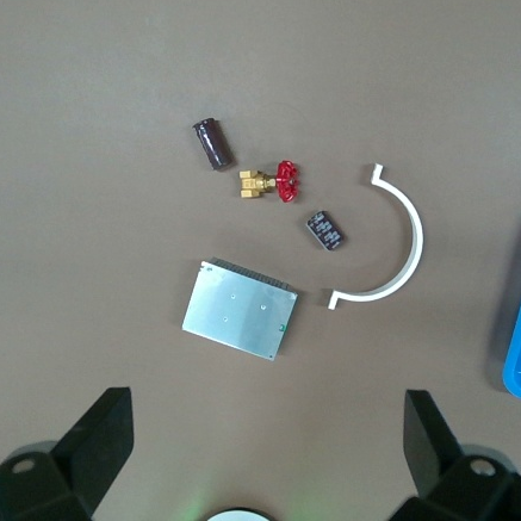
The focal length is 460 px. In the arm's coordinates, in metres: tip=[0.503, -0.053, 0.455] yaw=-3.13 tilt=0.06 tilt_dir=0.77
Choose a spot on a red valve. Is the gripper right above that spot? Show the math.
Red valve: pixel (286, 180)
Going straight down, the gripper lands at: (305, 241)
Gap right in the picture ≈ -0.020 m
Gap up in the picture ≈ 0.081 m
Picture right, in the arm's axes = (cos(yaw), sin(yaw)) = (cos(-3.13), sin(-3.13)) = (-1.000, -0.012)
Picture up, in the arm's axes = (-sin(yaw), cos(yaw)) = (0.012, -1.000)
Move = gap right * picture right + gap up * picture up = -0.020 * (-1.000, -0.012) + 0.081 * (0.012, -1.000) = (0.021, -0.081) m
Target = tip + move = (0.503, -0.053) + (0.021, -0.081) = (0.524, -0.134) m
Length of the move = sqrt(0.021^2 + (-0.081)^2) = 0.084 m
Lined up (within 0.02 m)? 0.084 >= 0.02, so no
